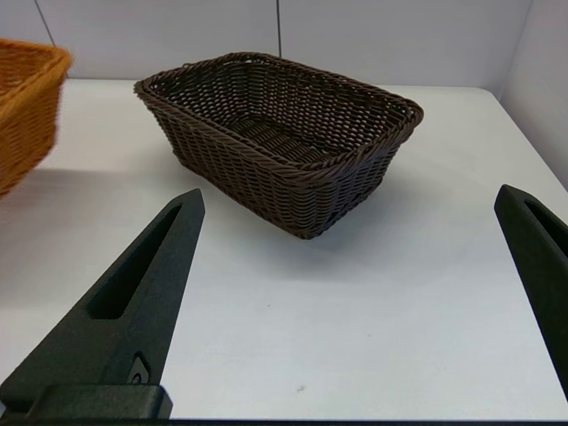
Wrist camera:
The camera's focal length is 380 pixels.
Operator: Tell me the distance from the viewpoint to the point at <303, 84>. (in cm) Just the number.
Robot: 48.7
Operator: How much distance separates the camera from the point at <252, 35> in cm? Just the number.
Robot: 66.6
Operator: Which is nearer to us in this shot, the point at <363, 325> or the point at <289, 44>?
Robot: point at <363, 325>
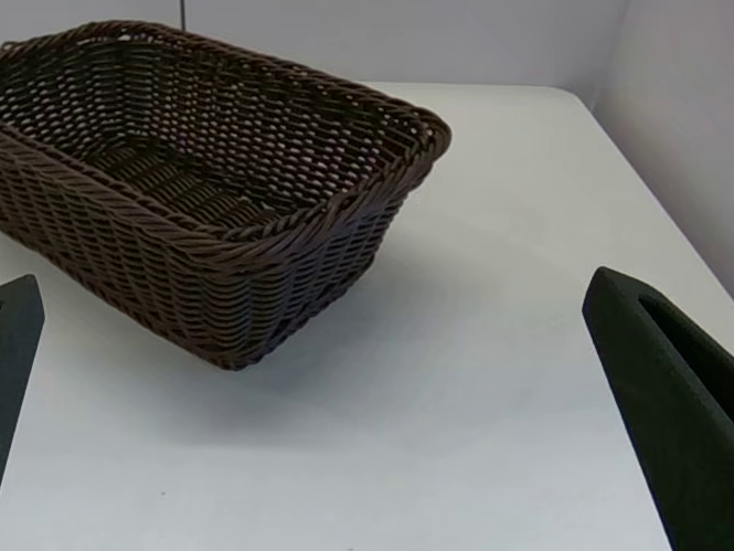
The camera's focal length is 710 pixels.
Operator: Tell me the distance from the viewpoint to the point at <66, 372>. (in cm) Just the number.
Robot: 34.4
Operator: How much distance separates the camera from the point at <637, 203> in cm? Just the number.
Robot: 55.5
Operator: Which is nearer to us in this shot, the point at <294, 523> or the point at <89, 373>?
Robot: point at <294, 523>
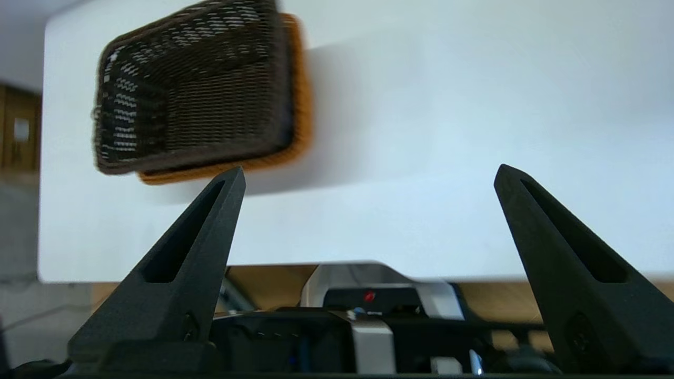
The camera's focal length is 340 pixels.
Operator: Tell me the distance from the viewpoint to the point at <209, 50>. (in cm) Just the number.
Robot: 52.7
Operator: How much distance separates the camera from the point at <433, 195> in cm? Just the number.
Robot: 43.4
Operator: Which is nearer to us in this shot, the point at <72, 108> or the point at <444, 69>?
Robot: point at <444, 69>
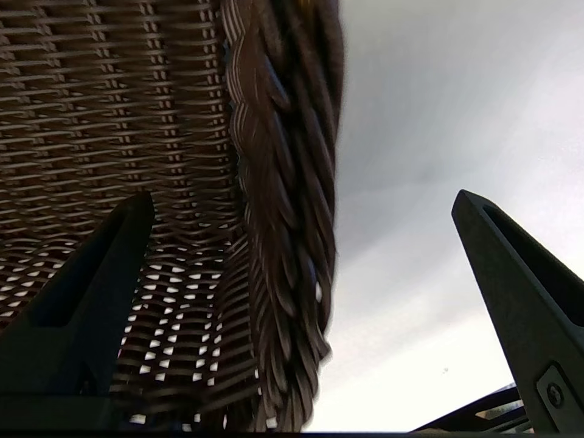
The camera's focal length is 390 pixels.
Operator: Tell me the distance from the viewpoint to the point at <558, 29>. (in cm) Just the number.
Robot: 18.3
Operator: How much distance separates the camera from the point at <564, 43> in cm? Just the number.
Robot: 18.6
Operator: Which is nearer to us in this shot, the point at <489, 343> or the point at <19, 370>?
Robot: point at <19, 370>
